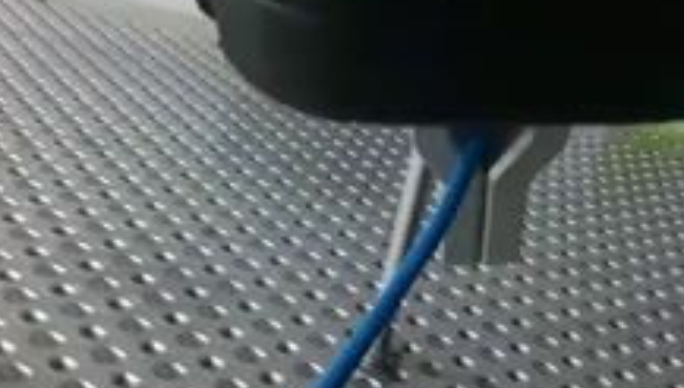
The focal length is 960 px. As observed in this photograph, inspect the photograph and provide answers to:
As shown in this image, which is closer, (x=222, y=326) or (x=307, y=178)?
(x=222, y=326)

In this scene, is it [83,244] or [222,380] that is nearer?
[222,380]

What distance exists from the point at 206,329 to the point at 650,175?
0.348m

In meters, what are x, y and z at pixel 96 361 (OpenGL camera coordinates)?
(-0.077, -0.052, -0.305)

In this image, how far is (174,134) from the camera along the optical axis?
495mm

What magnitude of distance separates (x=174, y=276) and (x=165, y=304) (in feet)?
0.084

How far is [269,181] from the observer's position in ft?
1.507

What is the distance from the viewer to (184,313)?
338 mm

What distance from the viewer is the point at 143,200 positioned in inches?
16.34

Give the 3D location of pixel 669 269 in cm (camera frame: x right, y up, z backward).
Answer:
(15.9, -3.7, -45.4)

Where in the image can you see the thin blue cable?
[357, 339]

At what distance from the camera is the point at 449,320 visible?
0.372 meters

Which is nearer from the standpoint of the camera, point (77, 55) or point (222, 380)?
point (222, 380)

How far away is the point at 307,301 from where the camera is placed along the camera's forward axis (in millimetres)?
361

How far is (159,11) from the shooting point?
2.349 ft

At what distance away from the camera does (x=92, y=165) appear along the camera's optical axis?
0.441 metres

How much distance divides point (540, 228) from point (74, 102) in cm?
24.9

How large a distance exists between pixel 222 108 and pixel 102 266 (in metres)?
0.200
